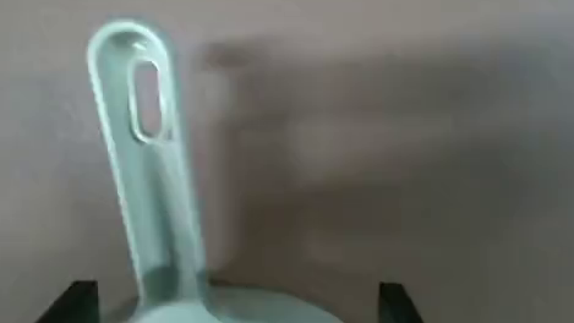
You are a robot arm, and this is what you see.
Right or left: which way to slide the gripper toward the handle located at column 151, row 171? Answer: Left.
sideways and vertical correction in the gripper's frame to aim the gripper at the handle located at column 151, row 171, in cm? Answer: 4 cm to the left / 3 cm up.
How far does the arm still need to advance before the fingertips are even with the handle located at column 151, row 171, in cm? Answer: 4 cm.
